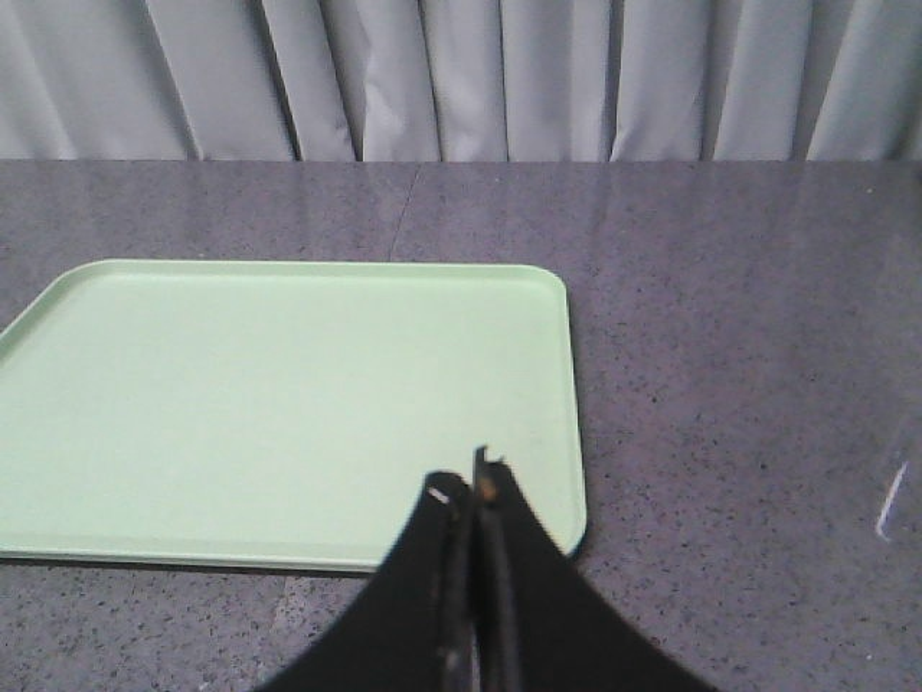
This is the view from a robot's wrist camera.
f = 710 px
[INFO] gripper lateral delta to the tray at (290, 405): 104 mm left
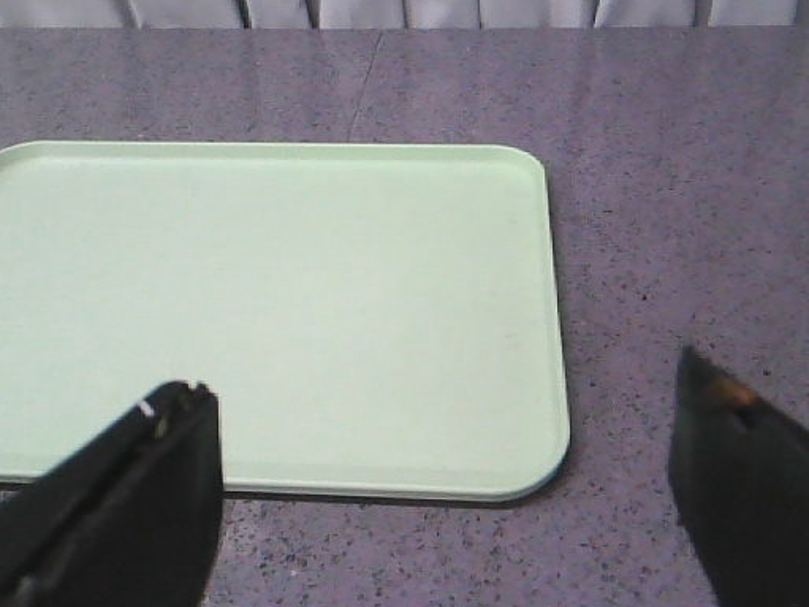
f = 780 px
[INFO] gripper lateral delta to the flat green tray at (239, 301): 104 mm left
